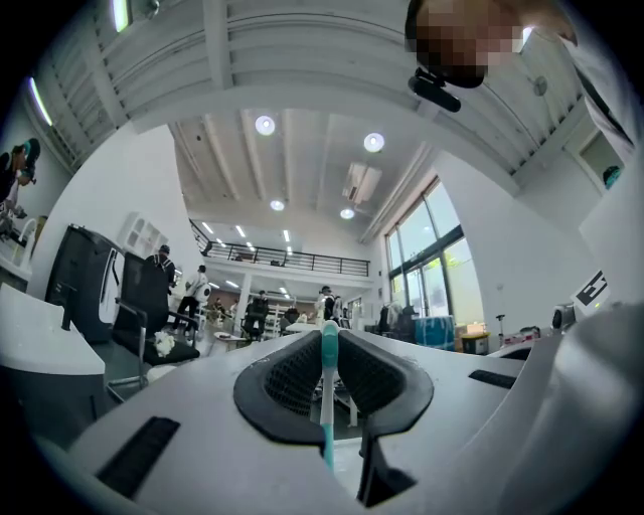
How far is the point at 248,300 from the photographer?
5147 mm

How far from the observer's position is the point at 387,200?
15.230 feet

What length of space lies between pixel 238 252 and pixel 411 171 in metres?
6.790

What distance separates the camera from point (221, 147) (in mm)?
4031

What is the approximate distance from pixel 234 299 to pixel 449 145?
300.91 inches

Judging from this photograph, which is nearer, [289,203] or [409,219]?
[409,219]

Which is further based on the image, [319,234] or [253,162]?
[319,234]

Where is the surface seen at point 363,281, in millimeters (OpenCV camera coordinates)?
(1562, 1029, 6183)

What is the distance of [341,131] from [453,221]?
3.826m

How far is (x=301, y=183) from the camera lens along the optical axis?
222.54 inches

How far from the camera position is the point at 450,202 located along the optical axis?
2929mm

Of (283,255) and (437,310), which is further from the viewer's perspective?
(283,255)

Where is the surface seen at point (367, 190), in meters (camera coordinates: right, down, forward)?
(1.422, -2.258, 4.879)

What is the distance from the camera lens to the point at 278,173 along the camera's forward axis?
5354mm

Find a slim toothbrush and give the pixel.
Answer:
(328,393)

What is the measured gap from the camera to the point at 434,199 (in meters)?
3.467

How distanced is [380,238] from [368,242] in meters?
0.967

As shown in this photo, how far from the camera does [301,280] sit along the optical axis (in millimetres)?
5790
